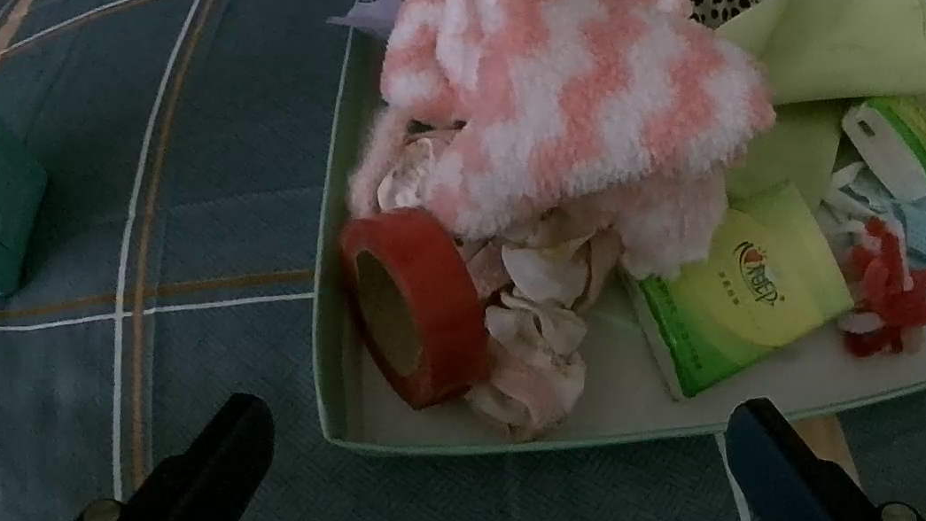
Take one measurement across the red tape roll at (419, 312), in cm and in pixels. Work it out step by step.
True size ≈ 4.9 cm
Edge pixels: (383, 214), (449, 399)
Size in the image = sqrt((449 - 383)^2 + (399 - 214)^2) = 196 px
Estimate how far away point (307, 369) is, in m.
0.16
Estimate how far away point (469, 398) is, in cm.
14.1
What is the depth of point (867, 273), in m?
0.14
